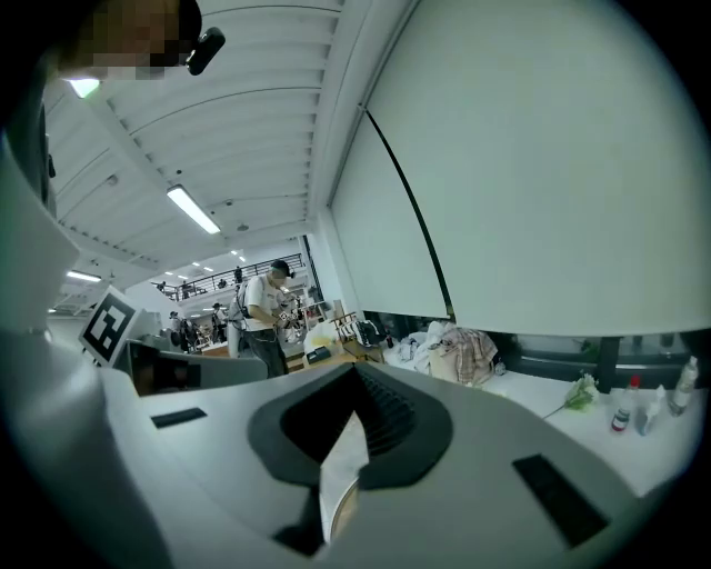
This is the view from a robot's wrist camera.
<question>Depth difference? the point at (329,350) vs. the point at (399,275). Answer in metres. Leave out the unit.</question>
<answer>0.45</answer>
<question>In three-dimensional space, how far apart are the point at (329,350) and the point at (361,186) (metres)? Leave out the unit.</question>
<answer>1.89</answer>
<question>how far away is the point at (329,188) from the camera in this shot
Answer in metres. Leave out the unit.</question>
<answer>2.40</answer>
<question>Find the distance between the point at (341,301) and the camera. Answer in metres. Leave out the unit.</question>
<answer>2.95</answer>
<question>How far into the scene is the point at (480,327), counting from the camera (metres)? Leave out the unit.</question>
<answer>0.80</answer>
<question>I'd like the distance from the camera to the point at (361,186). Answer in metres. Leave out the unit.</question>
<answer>1.64</answer>
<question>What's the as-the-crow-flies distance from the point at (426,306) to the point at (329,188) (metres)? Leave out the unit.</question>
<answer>2.23</answer>
